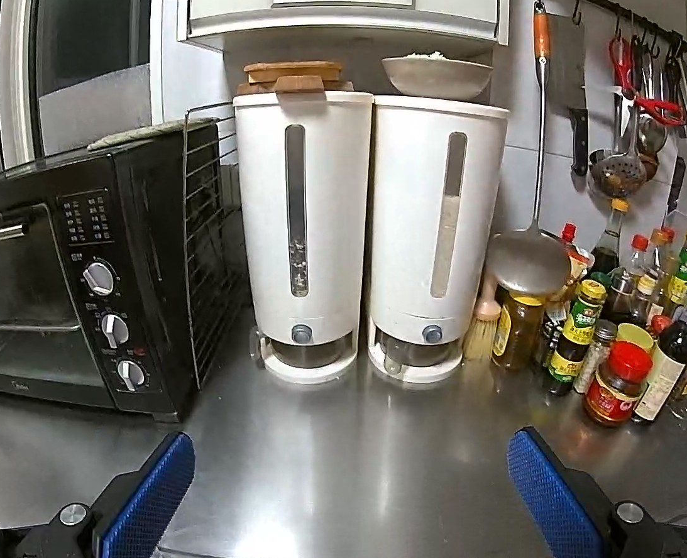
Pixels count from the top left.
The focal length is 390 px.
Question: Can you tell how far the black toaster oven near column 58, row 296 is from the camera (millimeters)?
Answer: About 382 millimeters

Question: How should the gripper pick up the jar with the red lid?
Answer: Close the fingers gently around the sides of the jar and lift it straight up, keeping clear of the bottles beside it.

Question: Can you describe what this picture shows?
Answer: A gripper with two blue pads faces a shiny metal kitchen counter holding a black oven, two tall white dispensers and a cluster of bottles and jars, with utensils hanging on the wall.

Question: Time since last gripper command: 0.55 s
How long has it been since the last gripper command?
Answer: It has been 0.55 s since the last gripper command.

